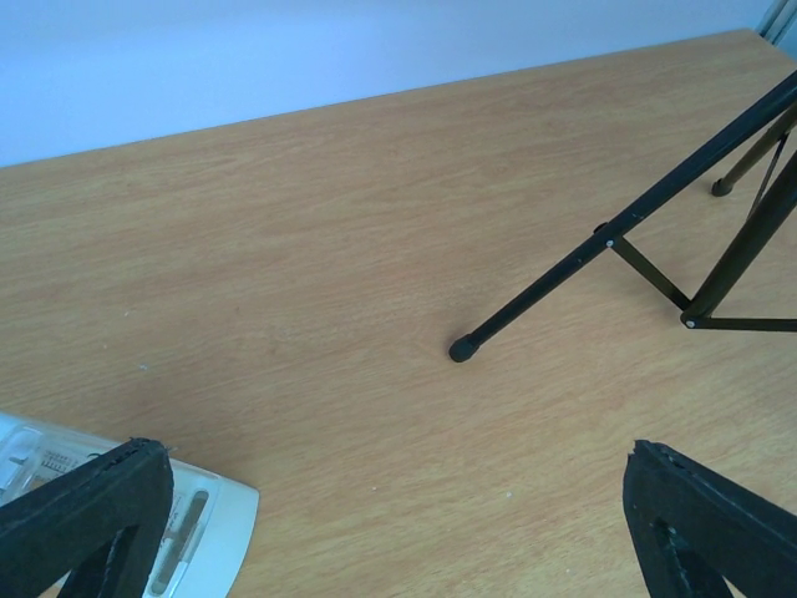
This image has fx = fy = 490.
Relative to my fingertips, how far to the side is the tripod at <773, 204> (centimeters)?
right by 24.3 cm
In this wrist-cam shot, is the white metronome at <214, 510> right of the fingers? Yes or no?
no
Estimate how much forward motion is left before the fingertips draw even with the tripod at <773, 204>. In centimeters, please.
~24.2 cm
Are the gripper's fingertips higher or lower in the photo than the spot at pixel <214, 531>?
higher
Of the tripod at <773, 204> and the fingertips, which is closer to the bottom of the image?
the fingertips
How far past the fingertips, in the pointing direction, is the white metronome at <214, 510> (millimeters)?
~137 mm
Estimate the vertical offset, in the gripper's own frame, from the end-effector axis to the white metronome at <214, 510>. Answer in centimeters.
down by 17.6 cm
